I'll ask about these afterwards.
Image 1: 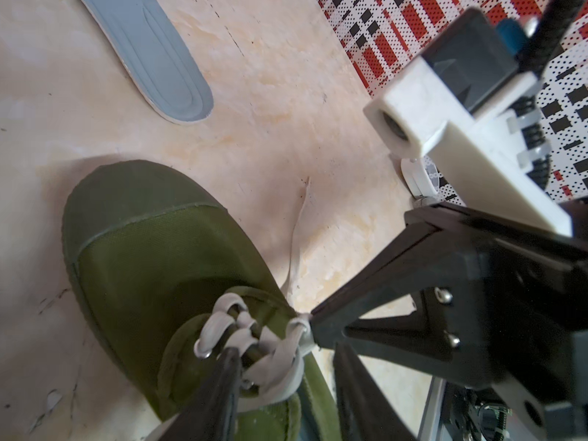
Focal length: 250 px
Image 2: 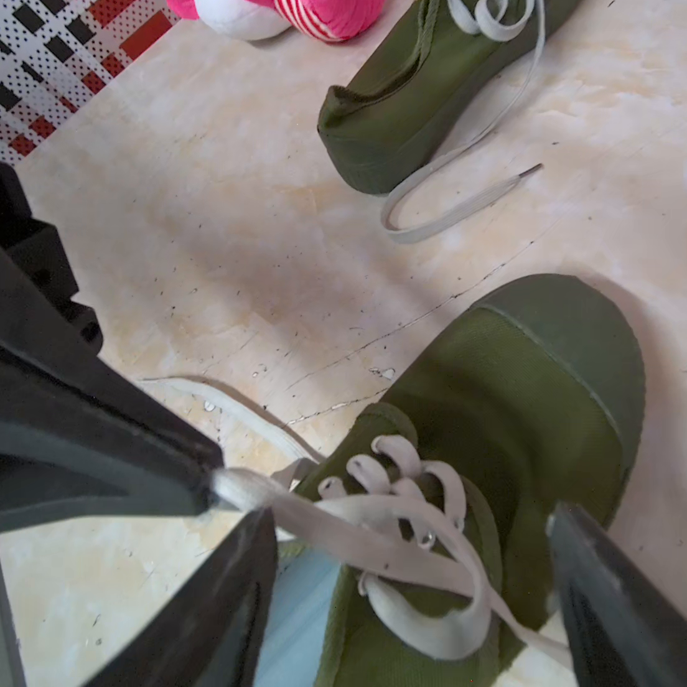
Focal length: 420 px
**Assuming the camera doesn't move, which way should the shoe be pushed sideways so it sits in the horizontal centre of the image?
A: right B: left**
B: left

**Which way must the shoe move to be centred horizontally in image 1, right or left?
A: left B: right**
B: right

